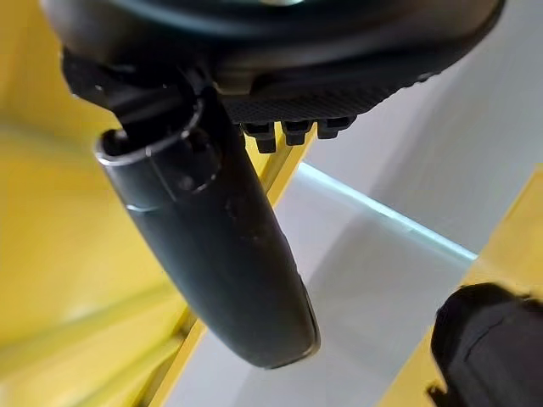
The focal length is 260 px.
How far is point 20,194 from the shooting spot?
14.2 centimetres

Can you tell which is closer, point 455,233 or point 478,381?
point 478,381

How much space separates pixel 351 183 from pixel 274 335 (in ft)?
2.367

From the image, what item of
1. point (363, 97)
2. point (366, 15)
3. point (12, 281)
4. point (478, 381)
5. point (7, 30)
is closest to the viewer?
point (366, 15)

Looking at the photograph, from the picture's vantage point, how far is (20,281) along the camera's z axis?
16.2 cm

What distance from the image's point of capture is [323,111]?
0.255 ft

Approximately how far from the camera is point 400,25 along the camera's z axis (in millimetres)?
46

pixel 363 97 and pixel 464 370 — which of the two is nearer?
pixel 363 97

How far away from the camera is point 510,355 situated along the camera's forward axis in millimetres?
209

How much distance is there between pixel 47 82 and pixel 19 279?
122 mm

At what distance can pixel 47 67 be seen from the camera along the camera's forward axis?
0.428 ft

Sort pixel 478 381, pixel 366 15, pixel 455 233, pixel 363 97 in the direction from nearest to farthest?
pixel 366 15
pixel 363 97
pixel 478 381
pixel 455 233

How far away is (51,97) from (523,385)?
364 millimetres

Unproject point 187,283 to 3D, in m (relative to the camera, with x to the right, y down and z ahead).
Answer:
(-0.021, 0.018, 0.064)

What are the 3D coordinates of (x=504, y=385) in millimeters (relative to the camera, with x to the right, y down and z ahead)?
(183, 136, 197)

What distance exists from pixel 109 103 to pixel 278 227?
0.047 metres

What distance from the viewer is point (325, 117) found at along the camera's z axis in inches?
3.31

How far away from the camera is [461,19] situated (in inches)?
1.86

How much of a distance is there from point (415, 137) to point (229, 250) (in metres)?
0.792

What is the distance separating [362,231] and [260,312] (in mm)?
723

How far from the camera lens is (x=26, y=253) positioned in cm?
15.9

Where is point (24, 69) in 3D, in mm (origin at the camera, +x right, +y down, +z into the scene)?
(-120, -70, 122)

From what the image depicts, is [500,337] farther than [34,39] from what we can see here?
Yes
